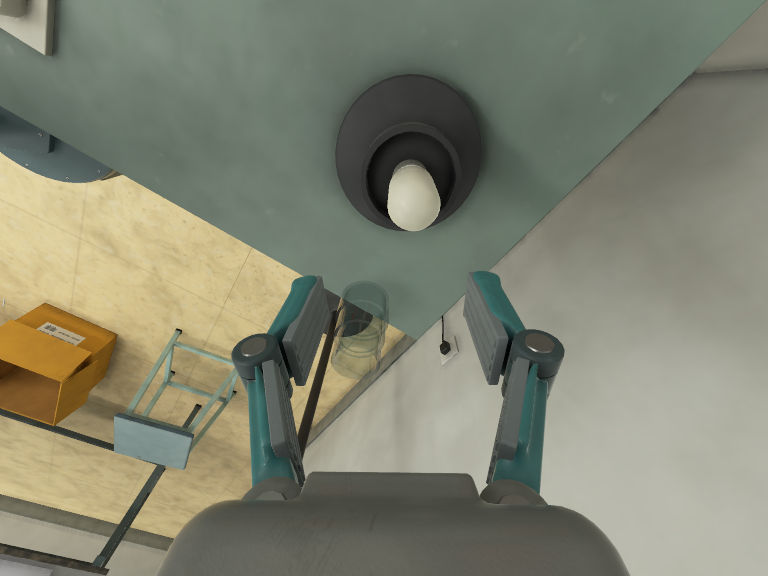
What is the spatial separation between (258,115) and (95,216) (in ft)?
4.578

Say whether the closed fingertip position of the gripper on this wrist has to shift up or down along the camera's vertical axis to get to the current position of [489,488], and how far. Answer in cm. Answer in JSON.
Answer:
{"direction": "down", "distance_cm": 3.2}

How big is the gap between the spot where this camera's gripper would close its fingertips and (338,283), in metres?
0.207

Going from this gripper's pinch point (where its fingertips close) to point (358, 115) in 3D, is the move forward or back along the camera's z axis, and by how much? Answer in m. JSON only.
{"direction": "forward", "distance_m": 0.093}

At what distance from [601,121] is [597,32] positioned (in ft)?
0.196

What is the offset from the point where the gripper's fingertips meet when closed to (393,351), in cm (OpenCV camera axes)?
(4.1, 29.9, 132.7)

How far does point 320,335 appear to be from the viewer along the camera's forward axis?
13.5 cm

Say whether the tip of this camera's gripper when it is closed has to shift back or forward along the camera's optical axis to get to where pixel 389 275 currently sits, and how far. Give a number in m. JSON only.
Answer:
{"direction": "forward", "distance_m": 0.191}

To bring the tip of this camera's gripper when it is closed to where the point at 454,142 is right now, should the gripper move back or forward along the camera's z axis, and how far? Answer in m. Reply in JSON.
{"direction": "forward", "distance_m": 0.097}

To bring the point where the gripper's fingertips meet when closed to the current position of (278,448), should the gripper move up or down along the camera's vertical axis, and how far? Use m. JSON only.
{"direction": "down", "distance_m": 0.030}

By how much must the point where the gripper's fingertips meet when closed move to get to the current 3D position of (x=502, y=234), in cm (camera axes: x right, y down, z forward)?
(11.2, -6.1, 16.1)

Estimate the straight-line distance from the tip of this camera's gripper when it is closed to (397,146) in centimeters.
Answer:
11.5

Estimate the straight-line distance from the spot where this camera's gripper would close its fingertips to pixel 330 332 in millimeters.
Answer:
1120

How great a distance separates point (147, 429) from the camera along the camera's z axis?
1.174 m

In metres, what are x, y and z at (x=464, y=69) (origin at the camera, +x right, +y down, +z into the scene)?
(0.061, -0.164, 0.227)

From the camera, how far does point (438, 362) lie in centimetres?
111.2

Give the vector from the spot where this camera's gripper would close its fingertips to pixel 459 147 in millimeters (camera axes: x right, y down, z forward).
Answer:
(54, -118, 99)

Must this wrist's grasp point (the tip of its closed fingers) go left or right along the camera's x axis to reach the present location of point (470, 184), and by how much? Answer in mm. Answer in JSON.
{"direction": "right", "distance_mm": 68}

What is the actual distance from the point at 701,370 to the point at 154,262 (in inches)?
67.09

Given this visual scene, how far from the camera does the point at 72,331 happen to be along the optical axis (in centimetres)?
141.7
